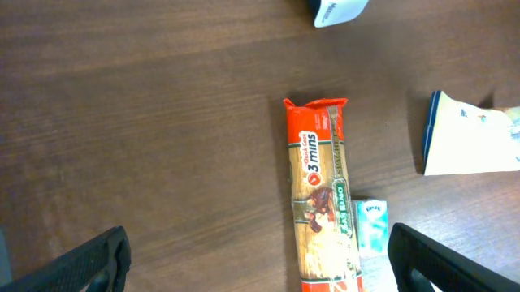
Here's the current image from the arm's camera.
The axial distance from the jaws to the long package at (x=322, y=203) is 21.2 cm.
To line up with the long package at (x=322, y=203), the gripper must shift right.
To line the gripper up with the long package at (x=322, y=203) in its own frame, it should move 8.2 cm right and 15.1 cm down.
